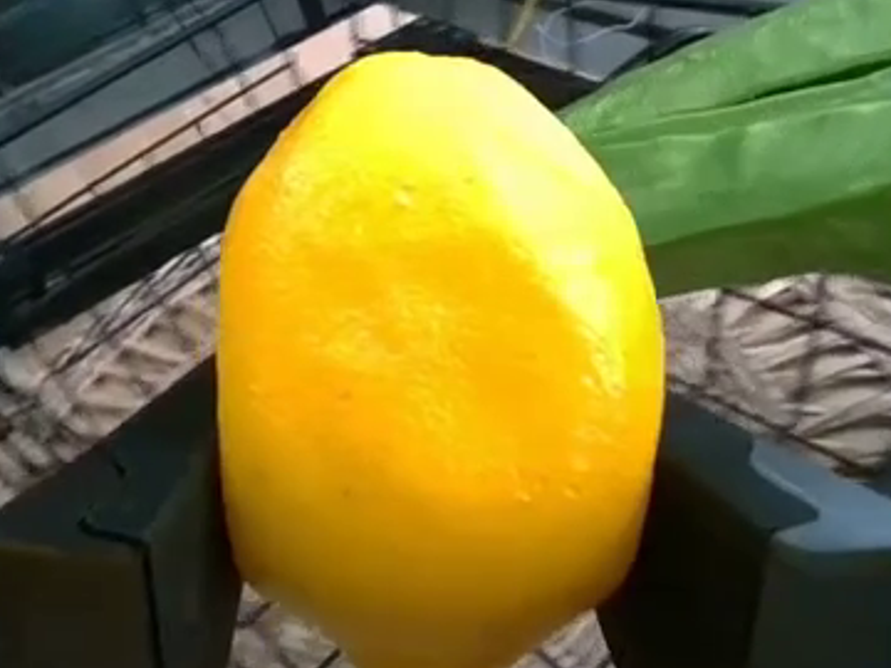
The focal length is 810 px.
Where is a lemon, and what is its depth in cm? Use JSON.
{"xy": [436, 362], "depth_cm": 7.1}
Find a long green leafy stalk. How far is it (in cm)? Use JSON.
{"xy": [867, 137], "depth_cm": 13.3}
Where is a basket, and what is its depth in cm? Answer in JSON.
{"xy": [35, 317], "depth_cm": 40.2}
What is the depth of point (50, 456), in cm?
33.1
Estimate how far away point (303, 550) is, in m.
0.074
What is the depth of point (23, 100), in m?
3.001
